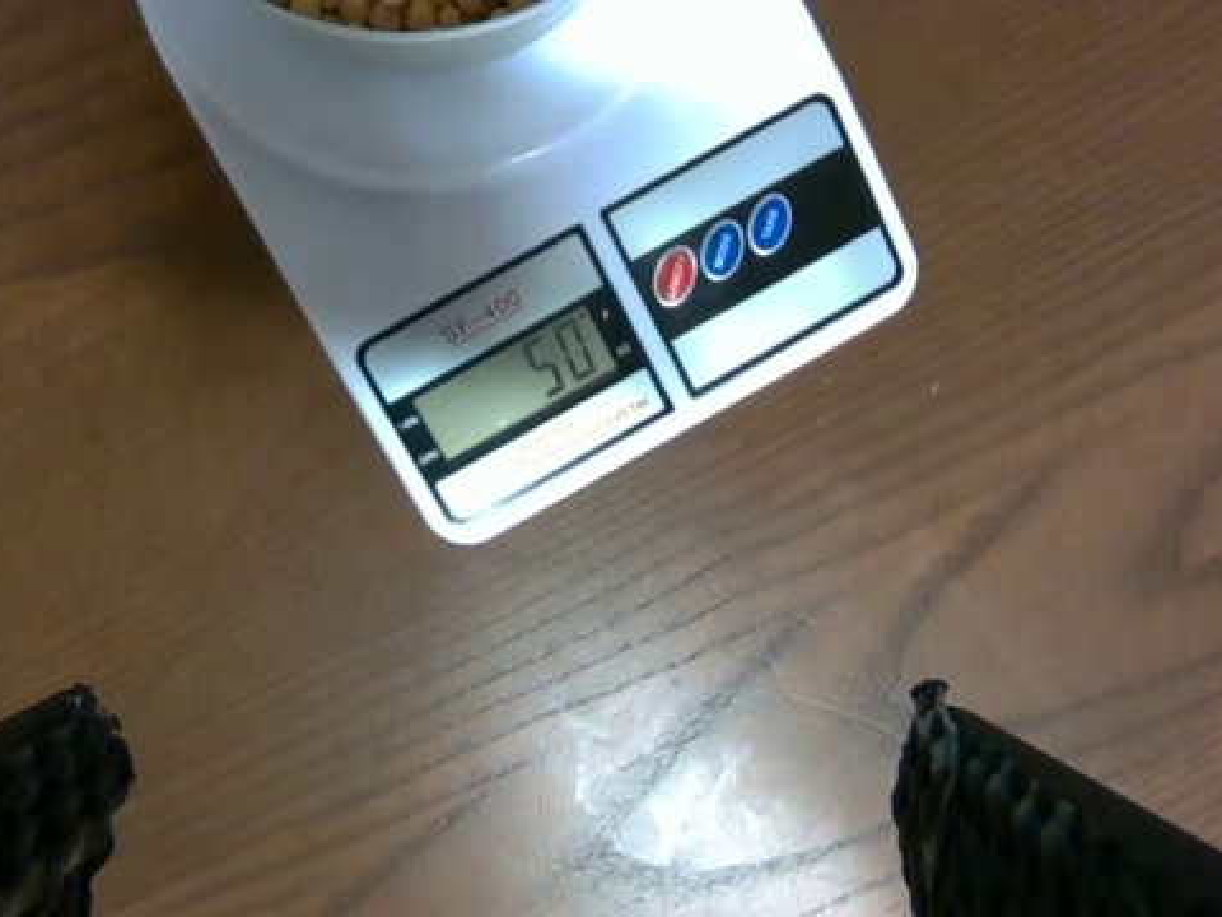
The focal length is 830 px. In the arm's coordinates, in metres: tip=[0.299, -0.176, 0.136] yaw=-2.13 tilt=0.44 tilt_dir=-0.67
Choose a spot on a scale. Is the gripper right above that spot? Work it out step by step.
Scale: at (581, 230)
Spot straight below the gripper: (490, 566)
Offset right in the picture ≈ 0.022 m
Offset up in the picture ≈ 0.091 m
Picture right, in the arm's axes = (cos(yaw), sin(yaw)) = (cos(-2.13), sin(-2.13)) = (-0.531, -0.848)
Picture up, in the arm's axes = (-sin(yaw), cos(yaw)) = (0.848, -0.531)
Move = offset right * picture right + offset up * picture up = 0.022 * (-0.531, -0.848) + 0.091 * (0.848, -0.531) = (0.065, -0.067) m
Goal = tip + move = (0.299, -0.176) + (0.065, -0.067) = (0.364, -0.243) m
Length of the move = sqrt(0.065^2 + (-0.067)^2) = 0.093 m
Lined up (within 0.02 m)? 0.093 >= 0.02, so no
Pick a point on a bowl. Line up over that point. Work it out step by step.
Bowl: at (464, 47)
Spot straight below the gripper: (490, 566)
Offset right in the picture ≈ -0.007 m
Offset up in the picture ≈ 0.119 m
Picture right, in the arm's axes = (cos(yaw), sin(yaw)) = (cos(-2.13), sin(-2.13)) = (-0.531, -0.848)
Picture up, in the arm's axes = (-sin(yaw), cos(yaw)) = (0.848, -0.531)
Move = offset right * picture right + offset up * picture up = -0.007 * (-0.531, -0.848) + 0.119 * (0.848, -0.531) = (0.105, -0.057) m
Goal = tip + move = (0.299, -0.176) + (0.105, -0.057) = (0.404, -0.233) m
Length of the move = sqrt(0.105^2 + (-0.057)^2) = 0.119 m
Already lined up (within 0.02 m)? 0.119 >= 0.02, so no
